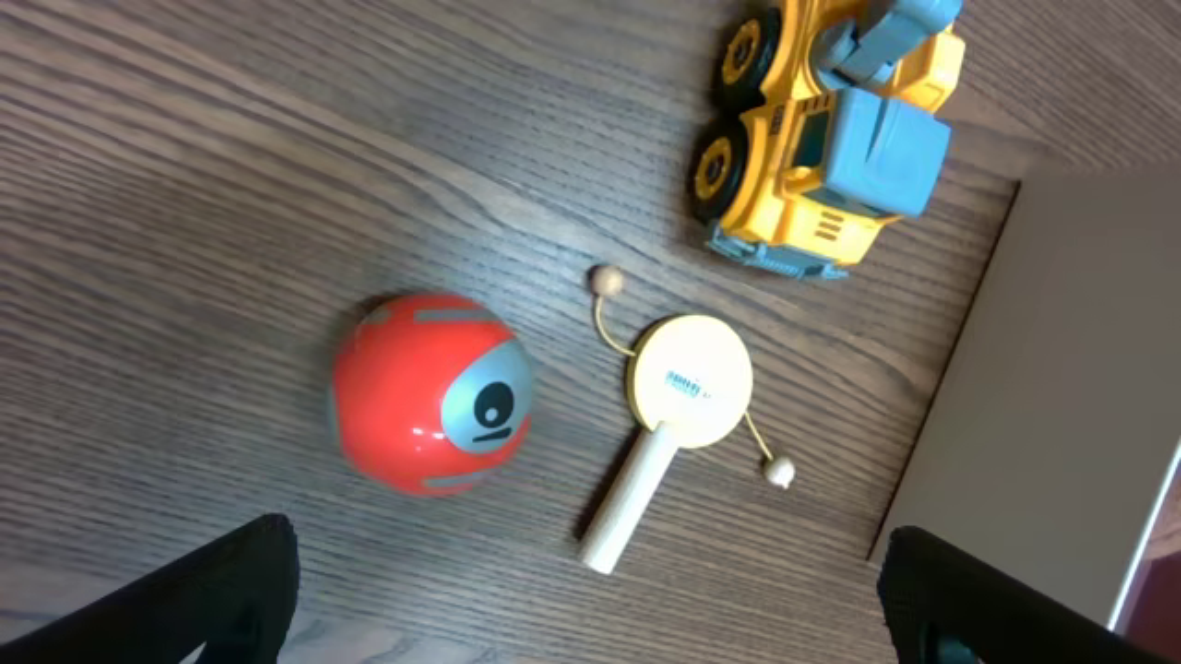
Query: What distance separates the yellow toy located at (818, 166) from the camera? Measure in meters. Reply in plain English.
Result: The distance between the lens and the yellow toy located at (818, 166) is 0.176m.
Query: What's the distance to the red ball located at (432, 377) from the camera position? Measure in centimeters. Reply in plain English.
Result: From the lens, the red ball located at (432, 377) is about 15.3cm away.
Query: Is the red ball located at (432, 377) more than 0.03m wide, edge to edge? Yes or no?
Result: Yes.
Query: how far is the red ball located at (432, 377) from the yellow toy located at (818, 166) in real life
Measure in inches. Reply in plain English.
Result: The direct distance between the yellow toy located at (818, 166) and the red ball located at (432, 377) works out to 4.9in.
